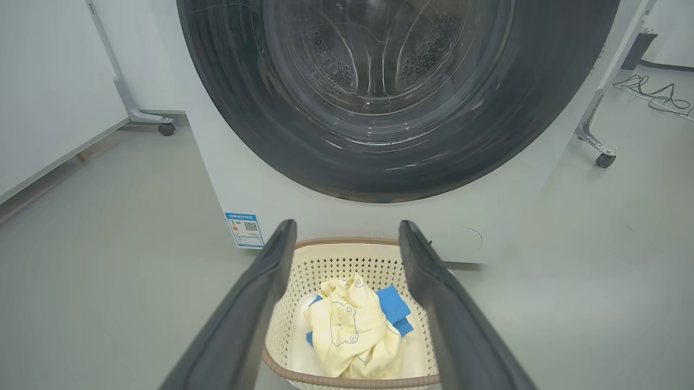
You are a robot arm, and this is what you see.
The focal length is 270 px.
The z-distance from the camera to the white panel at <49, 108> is 78.9 cm.
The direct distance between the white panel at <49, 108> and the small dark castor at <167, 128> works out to 36.9 cm.
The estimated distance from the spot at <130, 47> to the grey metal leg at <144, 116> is 26.7 cm.
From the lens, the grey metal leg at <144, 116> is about 110.5 cm away.
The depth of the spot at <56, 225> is 71.0 cm.
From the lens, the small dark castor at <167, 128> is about 111.3 cm away.
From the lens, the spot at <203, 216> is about 73.3 cm away.
